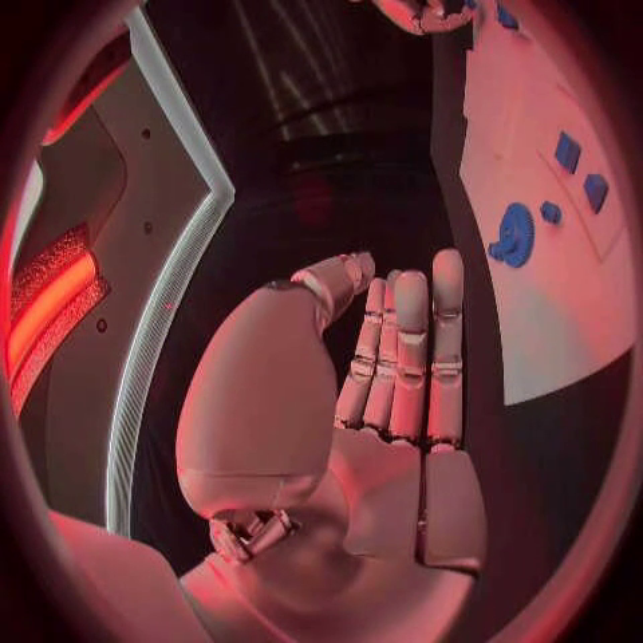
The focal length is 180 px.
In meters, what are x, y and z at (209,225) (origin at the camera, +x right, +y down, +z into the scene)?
(-0.848, -0.574, 1.128)

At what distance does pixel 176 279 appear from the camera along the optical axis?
1.00 m

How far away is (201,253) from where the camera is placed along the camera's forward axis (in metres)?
1.12

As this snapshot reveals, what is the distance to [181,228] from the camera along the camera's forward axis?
100.0 cm

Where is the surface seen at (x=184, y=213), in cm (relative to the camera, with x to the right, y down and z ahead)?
(-99.0, -61.7, 98.3)

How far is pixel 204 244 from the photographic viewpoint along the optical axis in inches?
44.14

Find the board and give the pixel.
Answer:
(536, 322)

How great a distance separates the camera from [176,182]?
0.85 metres

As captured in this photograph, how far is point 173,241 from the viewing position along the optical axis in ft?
3.19

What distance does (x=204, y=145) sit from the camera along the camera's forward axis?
2.894 feet

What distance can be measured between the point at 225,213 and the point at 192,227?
280 mm

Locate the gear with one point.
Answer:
[513, 236]

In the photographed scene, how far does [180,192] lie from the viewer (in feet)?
2.96

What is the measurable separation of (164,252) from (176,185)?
1.234 ft
